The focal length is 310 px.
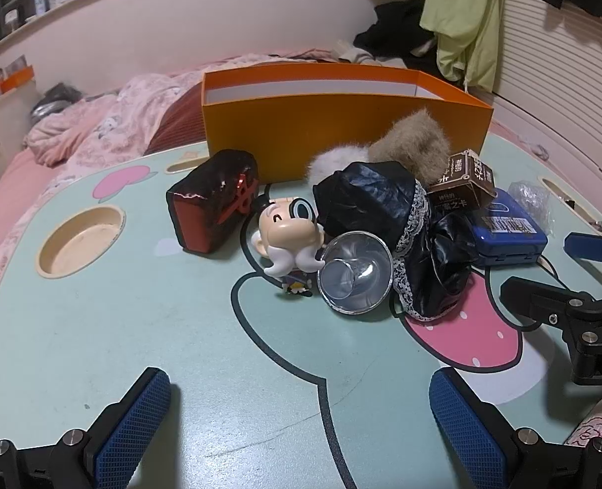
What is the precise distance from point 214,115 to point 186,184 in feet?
0.174

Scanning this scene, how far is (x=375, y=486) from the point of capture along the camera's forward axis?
8.0 cm

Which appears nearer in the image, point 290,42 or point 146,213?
point 146,213

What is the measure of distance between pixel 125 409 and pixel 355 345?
0.093m

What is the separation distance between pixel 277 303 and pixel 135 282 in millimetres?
82

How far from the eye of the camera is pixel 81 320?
0.131 meters

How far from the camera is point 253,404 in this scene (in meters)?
0.105

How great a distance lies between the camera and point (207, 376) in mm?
113

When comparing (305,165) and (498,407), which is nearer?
(498,407)

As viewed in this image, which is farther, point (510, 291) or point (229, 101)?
point (229, 101)

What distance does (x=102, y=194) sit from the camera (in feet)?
0.744

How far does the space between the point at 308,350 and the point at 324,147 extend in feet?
0.465

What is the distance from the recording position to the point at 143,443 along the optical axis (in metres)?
0.075

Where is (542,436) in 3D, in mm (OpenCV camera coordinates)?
(108, 80, 82)

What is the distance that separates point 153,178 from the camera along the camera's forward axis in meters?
0.237

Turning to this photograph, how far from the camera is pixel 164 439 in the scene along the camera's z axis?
9.1cm

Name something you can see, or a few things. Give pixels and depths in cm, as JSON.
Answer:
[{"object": "bench", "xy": [152, 343], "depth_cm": 12.4}]

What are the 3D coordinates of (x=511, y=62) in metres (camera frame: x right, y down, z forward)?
(0.727, -0.671, 0.742)
